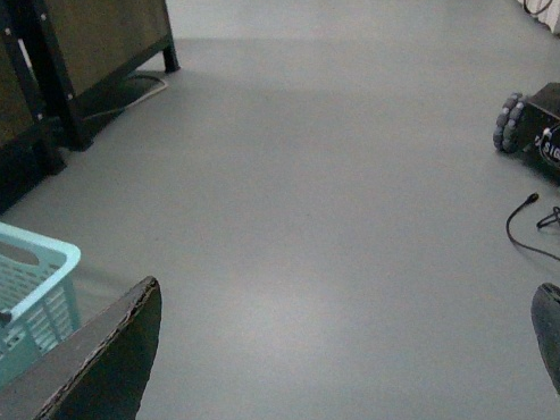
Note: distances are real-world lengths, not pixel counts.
point <538, 231> to point <68, 371> dist:
39.2in
distance from camera to point <100, 383>:
3.1in
which farther point <558, 242> or point <68, 371>:
Point <558, 242>
sensor-to-point <538, 231> distance:
35.1in
